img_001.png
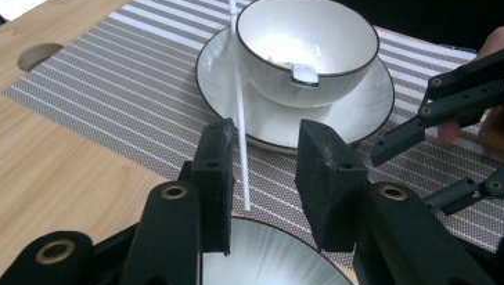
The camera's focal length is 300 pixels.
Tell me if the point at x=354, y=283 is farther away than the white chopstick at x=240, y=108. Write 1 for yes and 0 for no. 0
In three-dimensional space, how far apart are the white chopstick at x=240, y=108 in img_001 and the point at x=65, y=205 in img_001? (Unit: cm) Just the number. 14.9
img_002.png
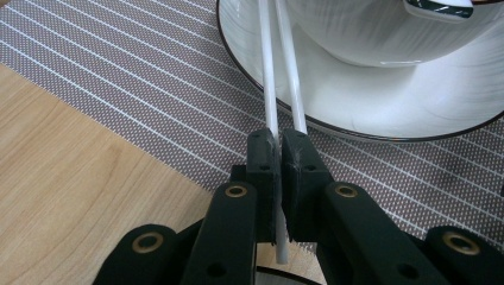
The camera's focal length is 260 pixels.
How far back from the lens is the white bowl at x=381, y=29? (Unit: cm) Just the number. 10.4
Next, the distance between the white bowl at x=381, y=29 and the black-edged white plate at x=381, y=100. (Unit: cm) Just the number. 5.6
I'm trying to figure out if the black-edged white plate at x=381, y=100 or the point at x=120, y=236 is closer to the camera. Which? point at x=120, y=236
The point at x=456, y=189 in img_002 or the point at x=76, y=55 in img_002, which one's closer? point at x=456, y=189 in img_002
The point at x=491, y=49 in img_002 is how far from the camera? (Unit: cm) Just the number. 15.4
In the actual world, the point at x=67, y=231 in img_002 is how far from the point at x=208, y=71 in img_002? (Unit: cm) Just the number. 11.9
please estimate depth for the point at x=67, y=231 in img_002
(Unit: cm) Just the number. 12.8
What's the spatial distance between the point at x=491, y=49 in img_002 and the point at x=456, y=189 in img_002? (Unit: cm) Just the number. 8.9
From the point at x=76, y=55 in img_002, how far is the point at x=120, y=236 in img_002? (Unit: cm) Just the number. 13.1
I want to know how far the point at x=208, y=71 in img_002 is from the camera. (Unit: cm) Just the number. 17.0
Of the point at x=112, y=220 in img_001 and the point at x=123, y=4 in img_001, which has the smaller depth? point at x=112, y=220 in img_001
